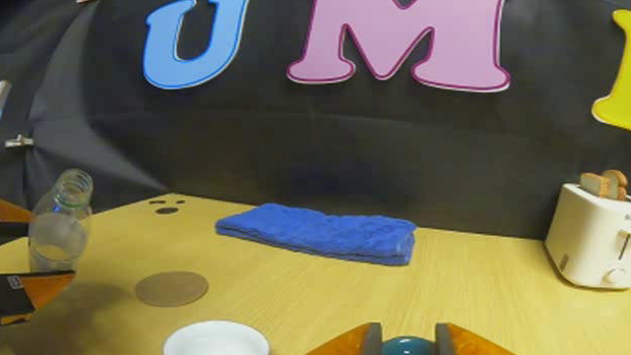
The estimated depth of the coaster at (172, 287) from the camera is 33.8 cm.
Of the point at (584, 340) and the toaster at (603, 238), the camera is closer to the point at (584, 340).
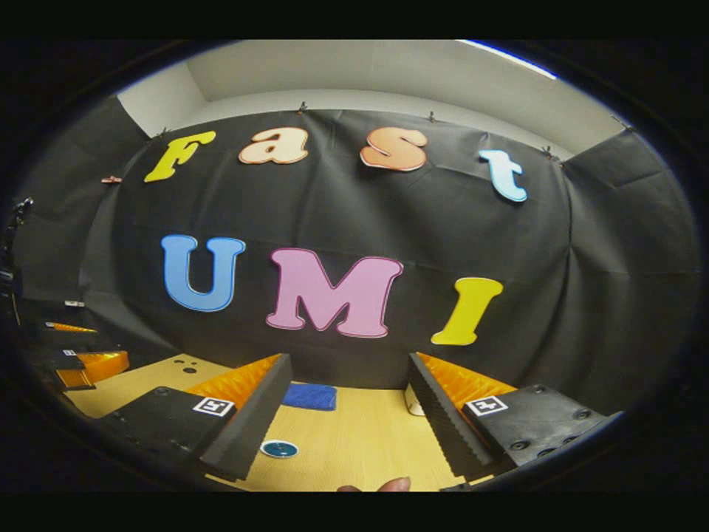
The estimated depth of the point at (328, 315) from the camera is 63.8 cm.
